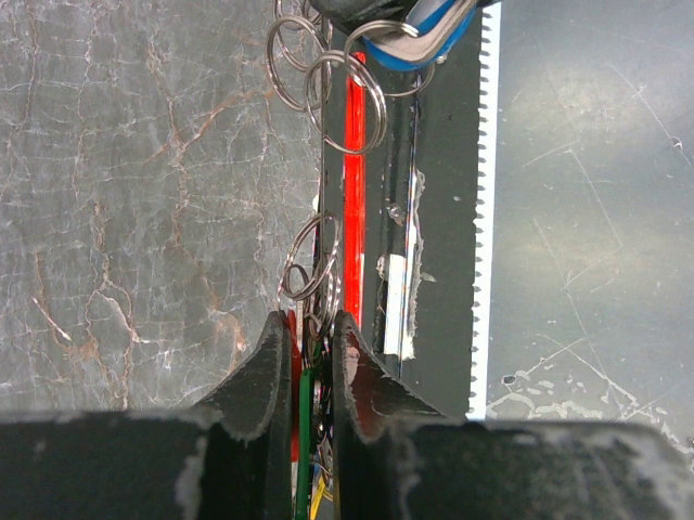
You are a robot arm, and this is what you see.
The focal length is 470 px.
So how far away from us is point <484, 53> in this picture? About 37.0 centimeters.
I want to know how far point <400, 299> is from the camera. 33.2 centimeters, roughly.
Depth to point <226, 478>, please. Estimated at 3.2 centimeters.
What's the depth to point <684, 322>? Approximately 39.3 centimeters.
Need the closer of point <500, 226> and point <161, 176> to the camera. Pretty sure it's point <161, 176>.
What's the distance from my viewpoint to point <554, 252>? Roughly 36.8 centimeters from the viewpoint.
